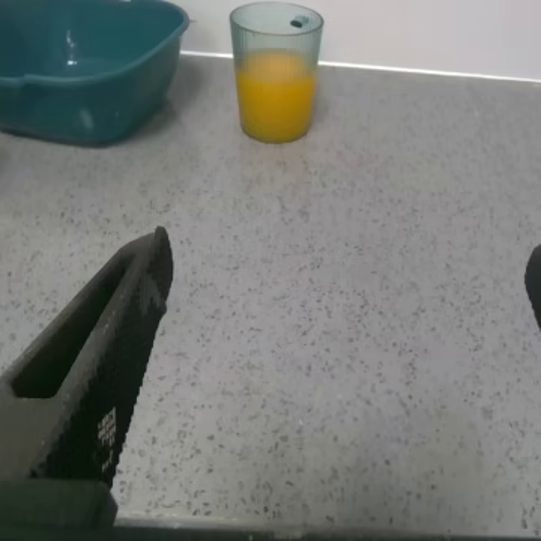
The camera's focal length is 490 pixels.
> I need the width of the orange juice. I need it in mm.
about 70 millimetres
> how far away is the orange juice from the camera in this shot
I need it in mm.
about 434 millimetres
